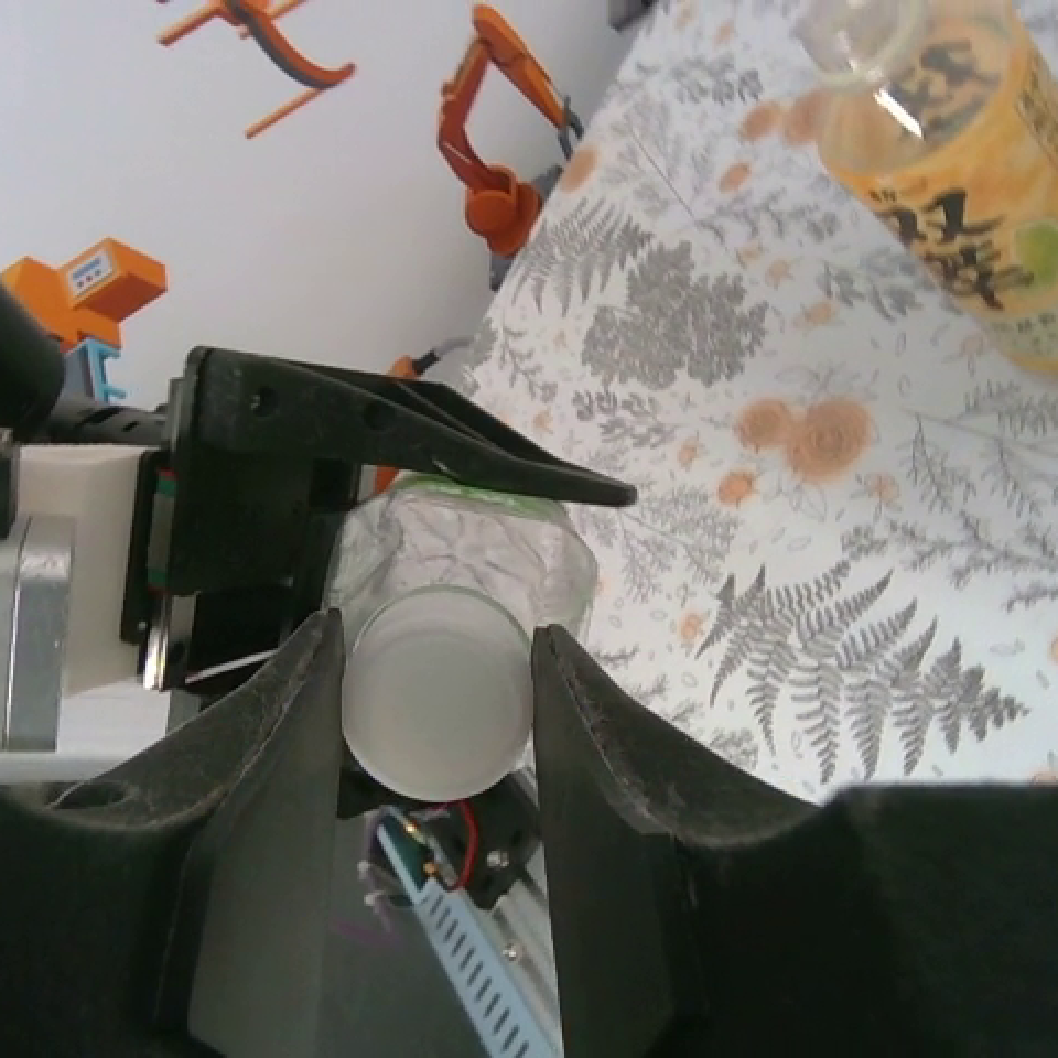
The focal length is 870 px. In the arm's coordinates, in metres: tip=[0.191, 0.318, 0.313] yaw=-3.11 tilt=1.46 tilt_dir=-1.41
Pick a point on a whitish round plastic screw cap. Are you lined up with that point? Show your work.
Whitish round plastic screw cap: at (439, 662)
Spot straight below the gripper: (441, 637)
Offset right in the picture ≈ 0.006 m
Offset up in the picture ≈ -0.008 m
Picture right, in the arm's axes = (cos(yaw), sin(yaw)) = (cos(-3.11), sin(-3.11)) = (-1.000, -0.032)
Picture up, in the arm's axes = (-sin(yaw), cos(yaw)) = (0.032, -1.000)
Move = offset right × picture right + offset up × picture up = 0.006 × (-1.000, -0.032) + (-0.008) × (0.032, -1.000) = (-0.006, 0.008) m
New position = tip + move = (0.191, 0.318) + (-0.006, 0.008) = (0.185, 0.326) m
Distance to move = √((-0.006)² + 0.008²) = 0.010 m
Lined up (within 0.02 m)? 0.010 < 0.02, so yes
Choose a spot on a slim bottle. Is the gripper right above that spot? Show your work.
Slim bottle: at (955, 133)
Spot straight below the gripper: (441, 637)
Offset right in the picture ≈ 0.078 m
Offset up in the picture ≈ 0.170 m
Picture right, in the arm's axes = (cos(yaw), sin(yaw)) = (cos(-3.11), sin(-3.11)) = (-1.000, -0.032)
Picture up, in the arm's axes = (-sin(yaw), cos(yaw)) = (0.032, -1.000)
Move = offset right × picture right + offset up × picture up = 0.078 × (-1.000, -0.032) + 0.170 × (0.032, -1.000) = (-0.073, -0.172) m
New position = tip + move = (0.191, 0.318) + (-0.073, -0.172) = (0.118, 0.146) m
Distance to move = √((-0.073)² + (-0.172)²) = 0.187 m
Lined up (within 0.02 m)? 0.187 ≥ 0.02, so no
